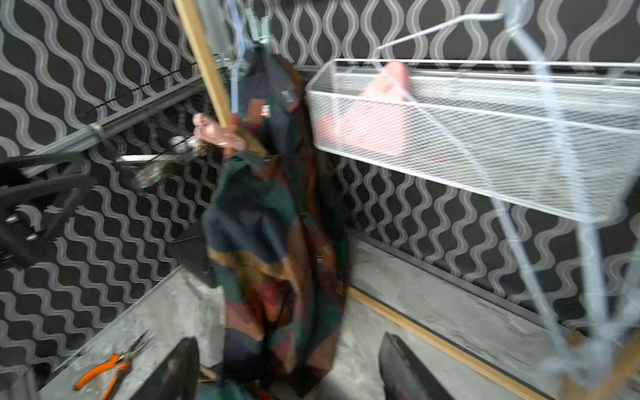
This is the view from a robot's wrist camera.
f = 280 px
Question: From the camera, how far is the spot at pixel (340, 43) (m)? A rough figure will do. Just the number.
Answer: 0.54

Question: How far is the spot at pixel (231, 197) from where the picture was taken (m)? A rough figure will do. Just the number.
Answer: 0.32

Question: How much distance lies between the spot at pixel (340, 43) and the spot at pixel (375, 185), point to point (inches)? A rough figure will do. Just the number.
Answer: 12

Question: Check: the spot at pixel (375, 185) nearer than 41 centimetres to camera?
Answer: no

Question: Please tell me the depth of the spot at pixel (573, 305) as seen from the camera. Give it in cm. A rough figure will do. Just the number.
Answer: 54

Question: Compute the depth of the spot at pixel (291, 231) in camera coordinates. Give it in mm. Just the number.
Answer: 397

